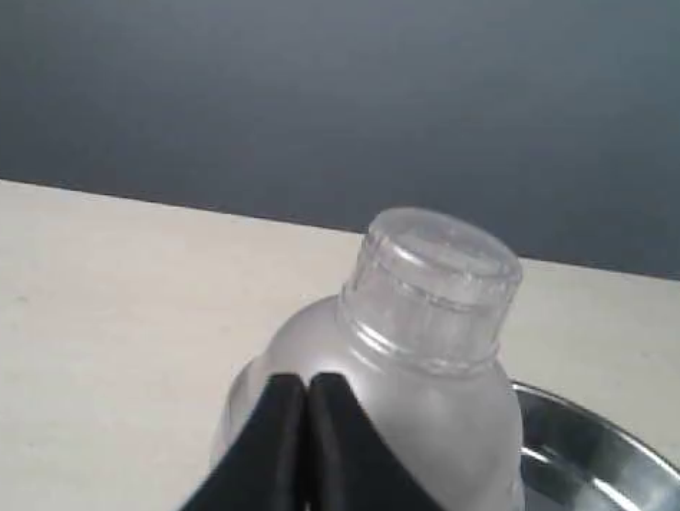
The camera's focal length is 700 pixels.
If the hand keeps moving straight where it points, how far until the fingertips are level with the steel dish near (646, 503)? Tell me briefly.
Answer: Approx. 258 mm.
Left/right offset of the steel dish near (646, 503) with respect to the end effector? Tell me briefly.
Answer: Probably 215 mm to the right.
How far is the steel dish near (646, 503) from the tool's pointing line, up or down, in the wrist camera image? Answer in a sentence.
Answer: The steel dish near (646, 503) is 237 mm down.
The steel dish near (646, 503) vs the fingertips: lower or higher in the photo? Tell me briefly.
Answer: In the photo, the steel dish near (646, 503) appears lower than the fingertips.
